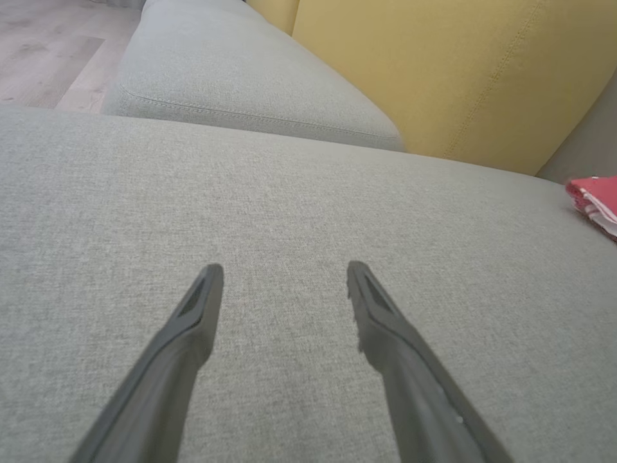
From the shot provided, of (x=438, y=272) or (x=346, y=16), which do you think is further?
(x=346, y=16)

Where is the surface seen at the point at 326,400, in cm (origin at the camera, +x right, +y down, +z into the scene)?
(0.8, 7.4, 13.3)

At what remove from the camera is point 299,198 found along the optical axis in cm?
24.6

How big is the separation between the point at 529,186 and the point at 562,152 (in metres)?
0.367

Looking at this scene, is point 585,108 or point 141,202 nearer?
point 141,202

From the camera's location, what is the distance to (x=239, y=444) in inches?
4.41

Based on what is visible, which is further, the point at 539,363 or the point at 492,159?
the point at 492,159

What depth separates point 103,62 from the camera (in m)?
1.470

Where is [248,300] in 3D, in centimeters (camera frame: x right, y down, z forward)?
(-3.1, 3.6, 15.9)

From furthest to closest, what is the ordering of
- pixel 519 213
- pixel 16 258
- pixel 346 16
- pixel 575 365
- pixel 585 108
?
1. pixel 346 16
2. pixel 585 108
3. pixel 519 213
4. pixel 575 365
5. pixel 16 258

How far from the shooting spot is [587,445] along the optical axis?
0.159 m

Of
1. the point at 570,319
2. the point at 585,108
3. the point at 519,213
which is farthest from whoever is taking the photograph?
the point at 585,108

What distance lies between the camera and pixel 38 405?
9.9cm

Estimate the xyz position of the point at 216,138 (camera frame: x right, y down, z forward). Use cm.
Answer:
(-9.1, -9.2, 30.9)

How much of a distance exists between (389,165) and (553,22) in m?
0.423

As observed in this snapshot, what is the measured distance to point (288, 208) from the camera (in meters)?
0.230

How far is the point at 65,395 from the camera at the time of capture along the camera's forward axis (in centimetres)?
10.4

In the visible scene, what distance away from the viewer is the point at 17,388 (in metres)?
0.100

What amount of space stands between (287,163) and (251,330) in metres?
0.184

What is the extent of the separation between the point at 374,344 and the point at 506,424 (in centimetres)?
12.5

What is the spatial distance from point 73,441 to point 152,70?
1.813ft

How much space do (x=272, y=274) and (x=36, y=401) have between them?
0.379 feet

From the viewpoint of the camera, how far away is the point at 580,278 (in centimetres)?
27.8
